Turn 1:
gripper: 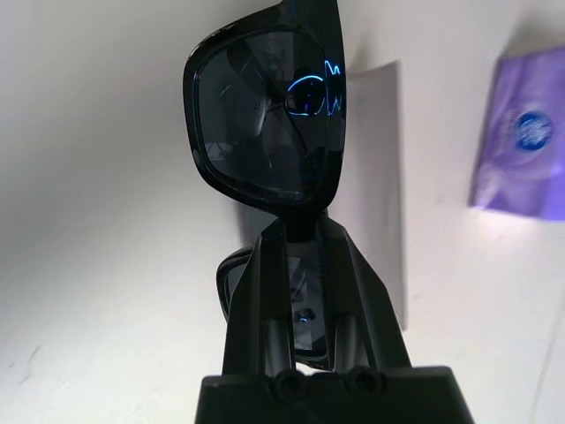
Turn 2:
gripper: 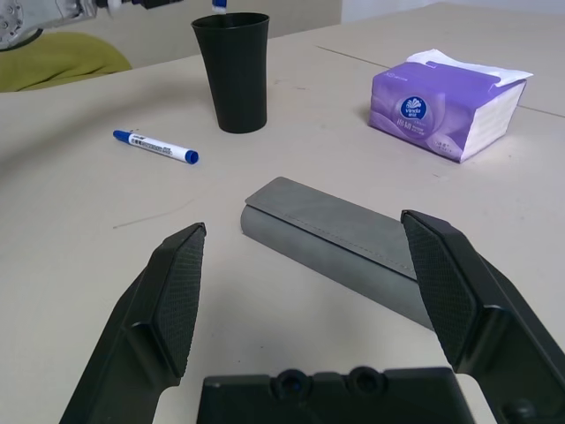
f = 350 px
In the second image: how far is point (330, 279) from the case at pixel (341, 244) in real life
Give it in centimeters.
2.9
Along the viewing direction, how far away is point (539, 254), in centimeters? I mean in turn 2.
24.7
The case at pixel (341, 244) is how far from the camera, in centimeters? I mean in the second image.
22.9
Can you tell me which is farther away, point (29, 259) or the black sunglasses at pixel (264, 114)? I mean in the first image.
point (29, 259)
